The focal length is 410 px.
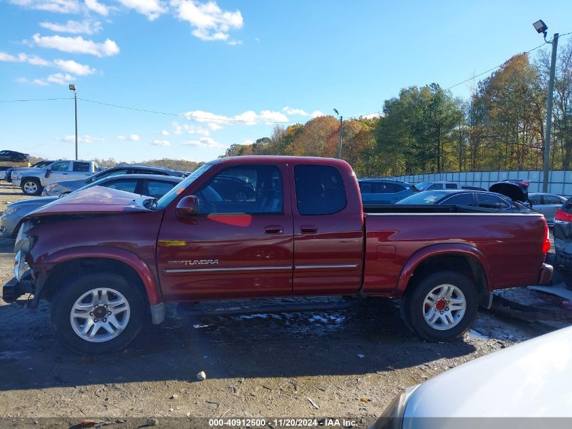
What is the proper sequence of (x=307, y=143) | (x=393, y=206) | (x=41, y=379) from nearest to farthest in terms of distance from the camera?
(x=41, y=379), (x=393, y=206), (x=307, y=143)

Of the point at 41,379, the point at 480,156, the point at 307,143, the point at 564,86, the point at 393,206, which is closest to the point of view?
the point at 41,379

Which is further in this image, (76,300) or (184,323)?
(184,323)

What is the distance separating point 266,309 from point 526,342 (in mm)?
2549

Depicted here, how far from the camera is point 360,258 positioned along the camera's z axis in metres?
4.27

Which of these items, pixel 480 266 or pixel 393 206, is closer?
pixel 480 266

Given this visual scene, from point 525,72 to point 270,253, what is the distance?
46.9 m

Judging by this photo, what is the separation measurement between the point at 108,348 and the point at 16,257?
1.36 meters

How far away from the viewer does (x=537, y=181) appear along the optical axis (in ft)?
97.9

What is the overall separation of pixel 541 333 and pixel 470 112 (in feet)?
169

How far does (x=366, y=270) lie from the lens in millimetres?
4304

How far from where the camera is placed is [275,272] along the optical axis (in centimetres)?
414

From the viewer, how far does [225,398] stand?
3329 mm

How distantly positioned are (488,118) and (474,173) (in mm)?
12223

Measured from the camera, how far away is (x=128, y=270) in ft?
13.4

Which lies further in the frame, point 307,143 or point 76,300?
point 307,143

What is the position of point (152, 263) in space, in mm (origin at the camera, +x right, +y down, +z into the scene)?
(-1280, 475, 3944)

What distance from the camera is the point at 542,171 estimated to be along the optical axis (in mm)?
30250

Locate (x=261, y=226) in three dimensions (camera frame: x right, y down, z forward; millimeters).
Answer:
(-239, 121, 4074)

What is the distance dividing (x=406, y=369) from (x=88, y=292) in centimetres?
311

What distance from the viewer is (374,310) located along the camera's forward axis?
5.56m

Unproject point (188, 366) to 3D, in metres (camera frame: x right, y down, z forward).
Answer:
(-0.90, 1.42, 3.82)

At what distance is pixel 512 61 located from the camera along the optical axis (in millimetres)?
50696
